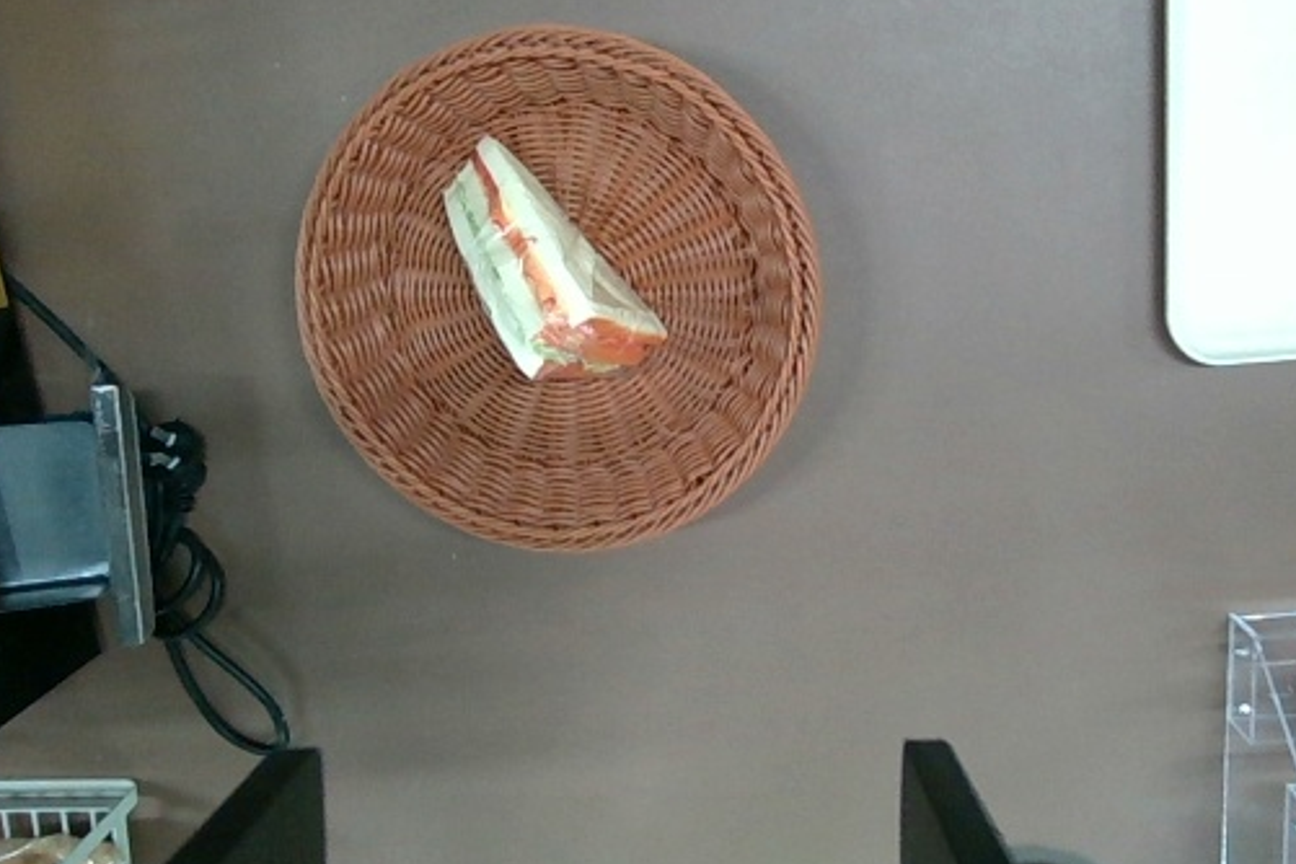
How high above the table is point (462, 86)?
About 44 mm.
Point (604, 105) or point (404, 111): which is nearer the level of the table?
Point (604, 105).
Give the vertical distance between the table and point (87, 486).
About 58 mm.
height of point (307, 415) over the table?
About 0 mm.
